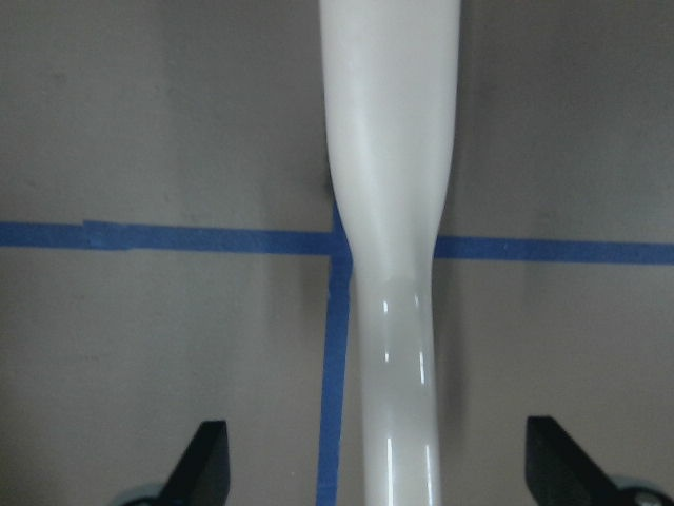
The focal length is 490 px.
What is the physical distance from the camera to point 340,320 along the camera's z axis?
0.211 meters

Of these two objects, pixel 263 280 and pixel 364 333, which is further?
pixel 263 280

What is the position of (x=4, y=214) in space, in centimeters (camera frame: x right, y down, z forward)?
(-12.9, -1.3, 18.5)

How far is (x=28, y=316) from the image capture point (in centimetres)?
19.7

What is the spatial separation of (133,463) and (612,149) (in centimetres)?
25.1

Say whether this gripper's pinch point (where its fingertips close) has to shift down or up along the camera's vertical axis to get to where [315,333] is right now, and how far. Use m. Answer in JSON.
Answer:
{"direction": "up", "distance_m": 0.023}

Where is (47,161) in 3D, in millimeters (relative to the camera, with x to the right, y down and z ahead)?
(-110, -33, 181)

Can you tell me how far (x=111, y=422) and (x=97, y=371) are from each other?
0.025 m

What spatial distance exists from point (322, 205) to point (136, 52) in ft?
0.287

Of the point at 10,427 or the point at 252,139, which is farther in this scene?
the point at 10,427

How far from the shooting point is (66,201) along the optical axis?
18.6 centimetres

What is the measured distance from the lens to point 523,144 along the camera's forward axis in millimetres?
200

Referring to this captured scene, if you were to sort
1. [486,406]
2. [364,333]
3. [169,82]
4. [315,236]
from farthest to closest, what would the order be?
[486,406]
[315,236]
[169,82]
[364,333]

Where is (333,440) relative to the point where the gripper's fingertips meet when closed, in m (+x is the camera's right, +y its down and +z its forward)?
(-0.015, 0.029, 0.068)

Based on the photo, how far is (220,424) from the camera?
0.140 m

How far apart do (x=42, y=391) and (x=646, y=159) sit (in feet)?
0.903

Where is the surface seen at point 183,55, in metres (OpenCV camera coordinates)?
(-0.058, -0.070, 0.176)

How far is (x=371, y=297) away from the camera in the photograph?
15.0cm

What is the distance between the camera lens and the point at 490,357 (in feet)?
0.738

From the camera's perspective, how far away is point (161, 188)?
0.618 ft

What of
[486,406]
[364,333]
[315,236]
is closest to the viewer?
[364,333]

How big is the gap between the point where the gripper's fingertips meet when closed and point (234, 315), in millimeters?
80

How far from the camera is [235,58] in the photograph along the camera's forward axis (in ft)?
0.585

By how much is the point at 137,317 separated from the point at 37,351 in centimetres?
4.4

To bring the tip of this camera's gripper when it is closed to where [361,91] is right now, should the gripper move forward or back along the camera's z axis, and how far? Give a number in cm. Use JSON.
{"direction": "back", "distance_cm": 2.7}

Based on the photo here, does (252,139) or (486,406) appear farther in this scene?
(486,406)

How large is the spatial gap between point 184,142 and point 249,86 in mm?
32
